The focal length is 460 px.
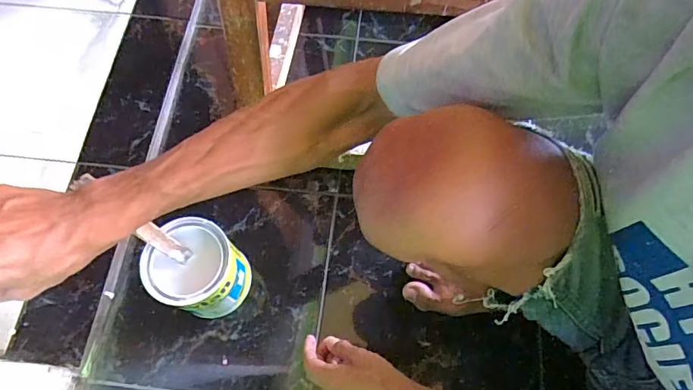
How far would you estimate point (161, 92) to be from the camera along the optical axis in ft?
2.570

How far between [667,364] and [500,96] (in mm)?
202

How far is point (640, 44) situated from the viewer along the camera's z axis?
221mm

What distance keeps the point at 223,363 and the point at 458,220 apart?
479mm

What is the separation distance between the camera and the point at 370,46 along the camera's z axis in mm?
836

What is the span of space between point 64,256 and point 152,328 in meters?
0.338

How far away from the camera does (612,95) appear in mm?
255

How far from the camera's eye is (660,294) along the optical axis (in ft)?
0.934

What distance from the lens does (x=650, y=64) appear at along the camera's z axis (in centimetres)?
22.1

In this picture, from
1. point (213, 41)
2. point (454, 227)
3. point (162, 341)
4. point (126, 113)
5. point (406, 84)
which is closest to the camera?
point (454, 227)

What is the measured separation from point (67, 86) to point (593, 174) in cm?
80.1

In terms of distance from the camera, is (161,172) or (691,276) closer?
(691,276)

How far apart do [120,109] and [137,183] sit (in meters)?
0.483

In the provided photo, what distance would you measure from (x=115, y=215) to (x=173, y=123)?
0.435 metres

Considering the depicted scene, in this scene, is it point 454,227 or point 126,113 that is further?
point 126,113

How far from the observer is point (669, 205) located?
0.253 metres

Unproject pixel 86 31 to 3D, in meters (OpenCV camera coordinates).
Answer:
(-0.467, -0.293, 0.818)

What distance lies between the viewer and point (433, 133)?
0.866ft

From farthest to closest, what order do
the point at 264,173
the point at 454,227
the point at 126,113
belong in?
the point at 126,113
the point at 264,173
the point at 454,227

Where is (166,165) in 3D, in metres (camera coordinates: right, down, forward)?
(-0.138, -0.023, 0.348)

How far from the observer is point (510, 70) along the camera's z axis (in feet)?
0.933

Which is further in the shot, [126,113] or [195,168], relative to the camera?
[126,113]

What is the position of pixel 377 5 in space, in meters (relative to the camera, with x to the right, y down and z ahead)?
(0.030, -0.182, 0.438)
